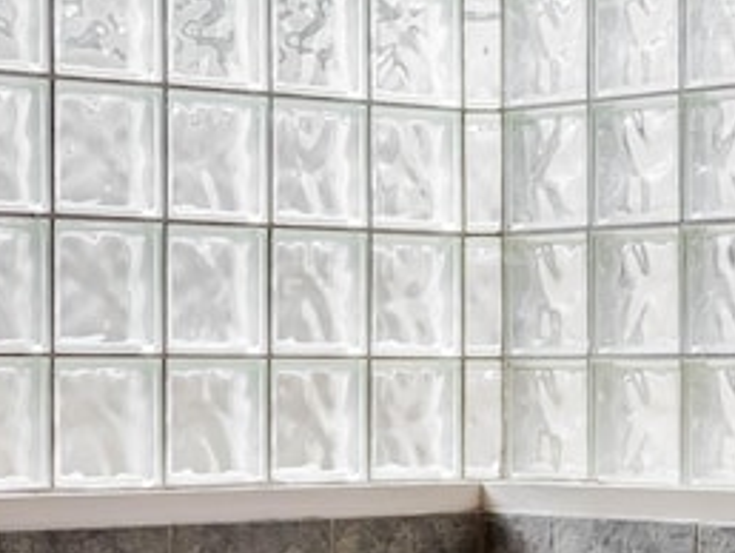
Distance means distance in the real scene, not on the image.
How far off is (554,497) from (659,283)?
370 mm

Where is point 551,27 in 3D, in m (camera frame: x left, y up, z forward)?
(-0.29, 0.39, 4.28)

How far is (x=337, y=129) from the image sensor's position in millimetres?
4200

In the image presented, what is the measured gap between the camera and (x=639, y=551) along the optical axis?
13.0ft

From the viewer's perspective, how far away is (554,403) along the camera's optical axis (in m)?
4.24

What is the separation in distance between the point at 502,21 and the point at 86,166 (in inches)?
32.0

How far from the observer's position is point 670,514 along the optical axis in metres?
3.92

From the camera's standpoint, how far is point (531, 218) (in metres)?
4.28

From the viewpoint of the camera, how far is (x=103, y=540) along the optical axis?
150 inches

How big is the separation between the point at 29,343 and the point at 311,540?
54cm

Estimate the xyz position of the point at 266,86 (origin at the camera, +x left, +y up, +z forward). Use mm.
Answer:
(151, 284, 4108)

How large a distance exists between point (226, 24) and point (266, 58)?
80mm

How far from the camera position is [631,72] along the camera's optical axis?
13.5ft

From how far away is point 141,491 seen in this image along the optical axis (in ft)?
12.8

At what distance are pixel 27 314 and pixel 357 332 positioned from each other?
23.1 inches

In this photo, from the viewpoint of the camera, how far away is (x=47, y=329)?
151 inches

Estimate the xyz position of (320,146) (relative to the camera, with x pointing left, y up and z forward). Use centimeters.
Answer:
(7, 20, 418)

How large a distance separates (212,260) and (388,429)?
1.36 feet
